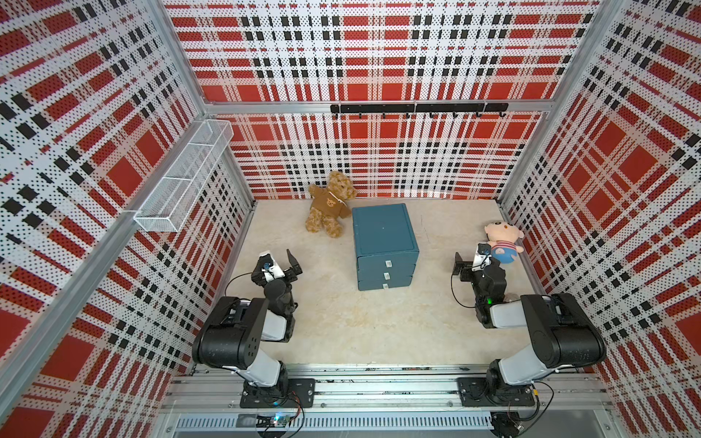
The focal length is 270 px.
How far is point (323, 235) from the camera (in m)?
1.11
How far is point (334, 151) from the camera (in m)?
1.09
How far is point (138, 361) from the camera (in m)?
0.66
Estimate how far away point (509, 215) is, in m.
1.24
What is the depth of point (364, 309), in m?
0.91
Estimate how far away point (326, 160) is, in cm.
112.9
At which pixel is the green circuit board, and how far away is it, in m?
(279, 421), 0.701 m
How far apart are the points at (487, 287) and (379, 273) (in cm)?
32.0
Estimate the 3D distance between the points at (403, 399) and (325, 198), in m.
0.76
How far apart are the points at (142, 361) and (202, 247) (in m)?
0.37
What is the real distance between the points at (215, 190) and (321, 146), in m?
0.44
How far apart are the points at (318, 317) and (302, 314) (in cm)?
6.3
